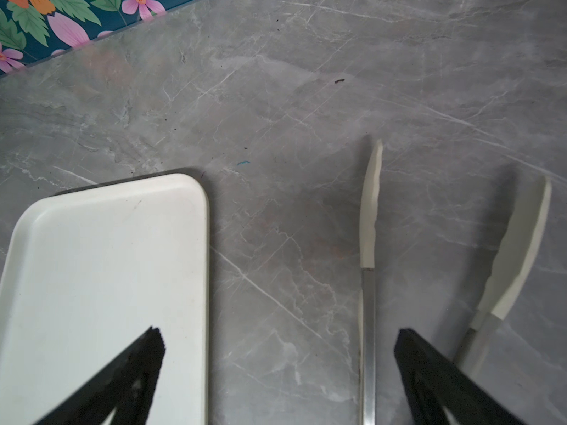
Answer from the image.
I want to know how far the flat white rectangular tray at [98, 258] is from the camera. Tell me briefly.
Answer: Approximately 229 millimetres.
Is the surface at [136, 344] nearer the camera than the surface at [185, 39] is?
Answer: yes
i need the depth for the surface at [158, 407]
Tell me briefly.
Answer: 185 millimetres, roughly.
i need the depth for the surface at [458, 265]
Tell me briefly.
Answer: Maybe 174 millimetres.
I'd like the distance from the camera to the surface at [403, 33]. Tell me briefly.
Answer: Looks like 229 millimetres.
